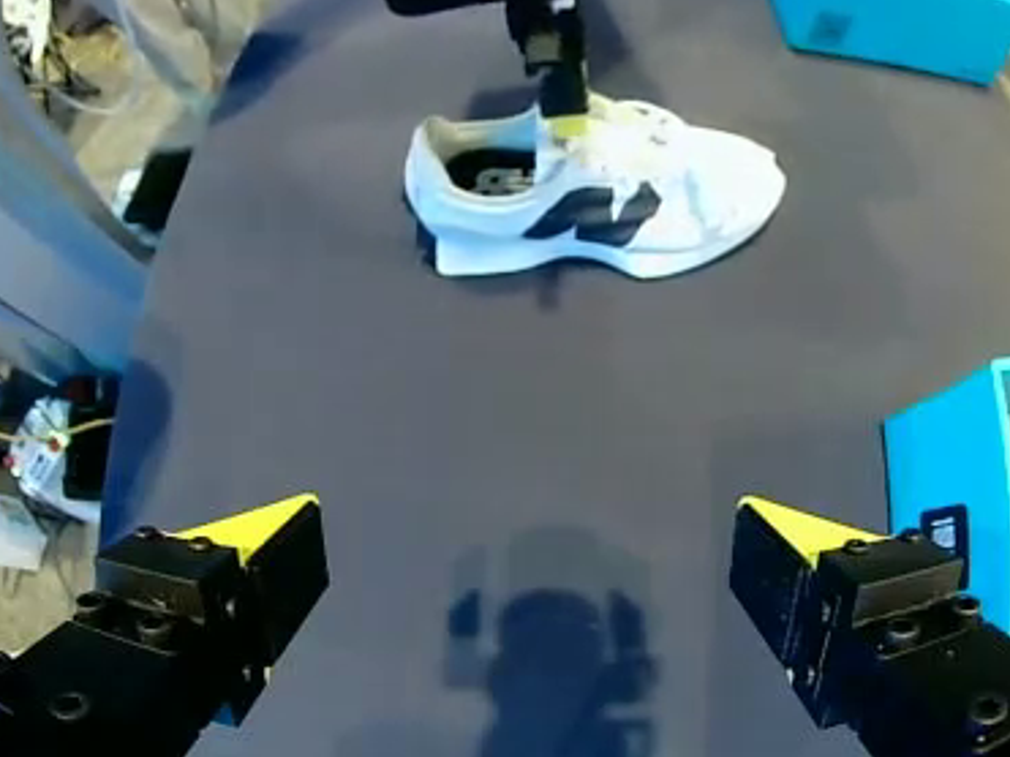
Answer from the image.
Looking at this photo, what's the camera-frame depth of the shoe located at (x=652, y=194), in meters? About 0.39 m.
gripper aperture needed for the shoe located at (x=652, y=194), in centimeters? About 12 cm.
